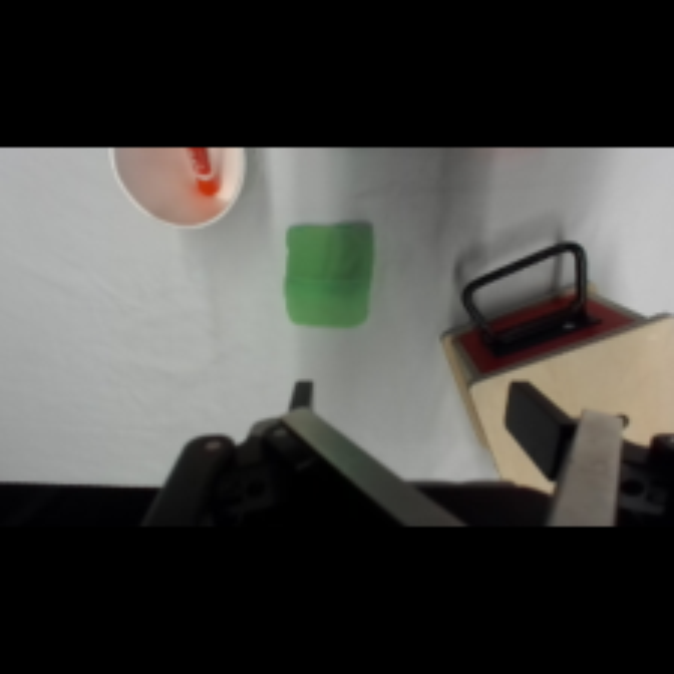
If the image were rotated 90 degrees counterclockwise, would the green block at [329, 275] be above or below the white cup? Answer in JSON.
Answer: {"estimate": "above"}
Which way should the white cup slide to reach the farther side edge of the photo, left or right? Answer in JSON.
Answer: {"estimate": "right"}
